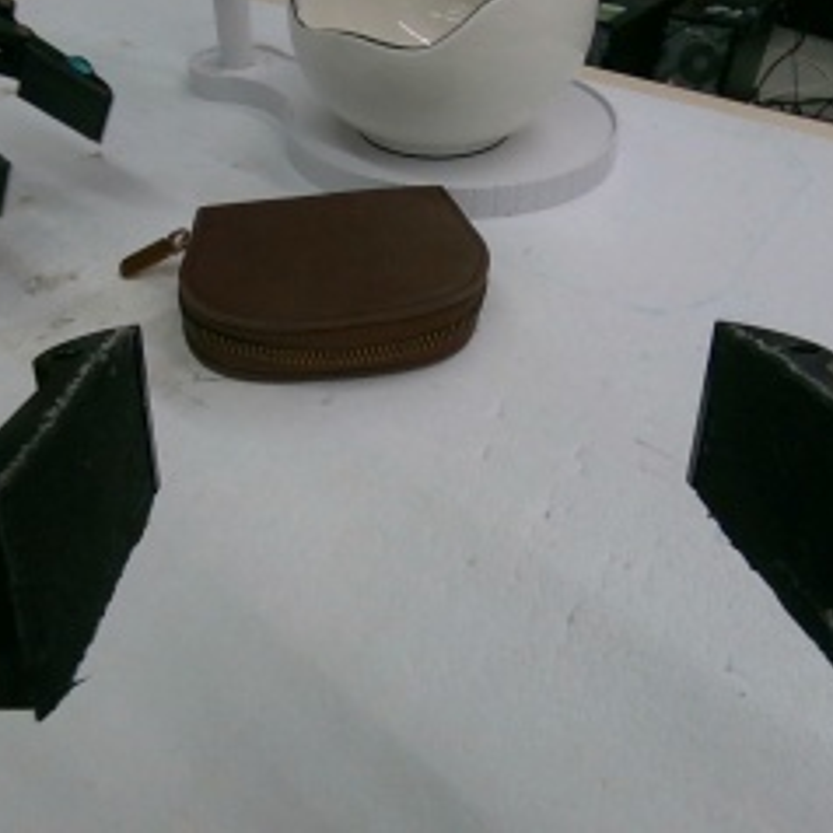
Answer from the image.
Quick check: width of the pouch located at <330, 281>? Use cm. 10.1 centimeters
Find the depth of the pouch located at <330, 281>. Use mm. 250 millimeters
